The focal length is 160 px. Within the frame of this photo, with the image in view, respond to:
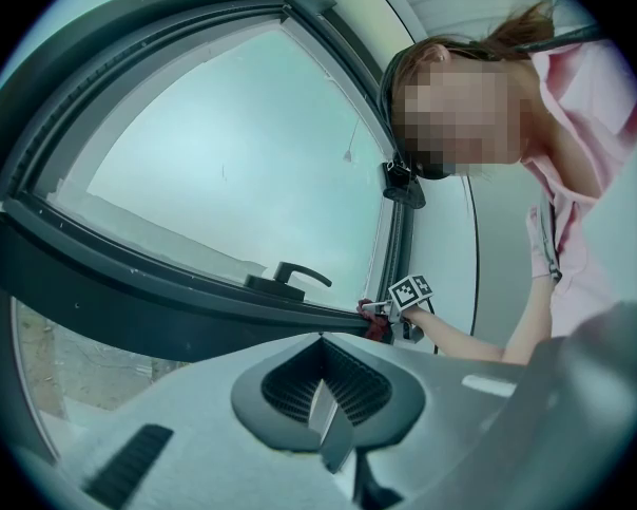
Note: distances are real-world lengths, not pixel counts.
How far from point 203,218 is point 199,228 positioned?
0.017m

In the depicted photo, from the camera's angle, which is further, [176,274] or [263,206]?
[263,206]

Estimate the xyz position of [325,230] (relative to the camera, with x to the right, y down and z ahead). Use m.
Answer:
(0.017, -0.061, 0.396)

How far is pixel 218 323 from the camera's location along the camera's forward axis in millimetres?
168

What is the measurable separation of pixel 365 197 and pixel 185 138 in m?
0.527

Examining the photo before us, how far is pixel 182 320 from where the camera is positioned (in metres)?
0.138

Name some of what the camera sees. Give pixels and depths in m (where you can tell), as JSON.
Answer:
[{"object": "dark window handle", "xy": [285, 276]}, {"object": "cloth", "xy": [375, 323], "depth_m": 0.428}]

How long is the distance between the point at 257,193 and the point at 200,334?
0.237 m

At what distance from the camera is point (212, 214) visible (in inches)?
8.50

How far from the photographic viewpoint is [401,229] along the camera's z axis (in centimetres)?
58.2

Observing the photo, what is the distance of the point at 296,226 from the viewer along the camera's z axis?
0.333m

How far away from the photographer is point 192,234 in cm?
19.7

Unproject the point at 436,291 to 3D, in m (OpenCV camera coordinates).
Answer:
(0.421, 0.131, 0.491)

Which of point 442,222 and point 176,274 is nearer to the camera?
point 176,274

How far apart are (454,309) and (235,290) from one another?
63.0 centimetres

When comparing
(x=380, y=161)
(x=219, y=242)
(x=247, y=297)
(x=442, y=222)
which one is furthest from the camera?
(x=380, y=161)

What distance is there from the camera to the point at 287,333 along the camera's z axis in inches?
9.42

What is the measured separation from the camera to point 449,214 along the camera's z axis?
538mm
